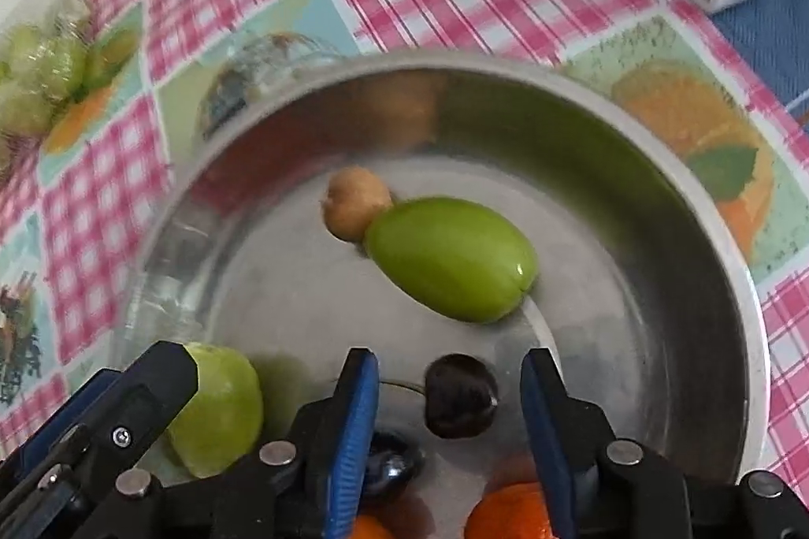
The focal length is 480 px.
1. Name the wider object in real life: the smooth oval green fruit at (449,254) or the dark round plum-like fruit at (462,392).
The smooth oval green fruit.
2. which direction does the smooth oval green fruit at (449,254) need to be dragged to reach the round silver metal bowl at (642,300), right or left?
Right.
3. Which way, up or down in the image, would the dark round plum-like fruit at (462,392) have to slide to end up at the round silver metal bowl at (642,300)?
Up.
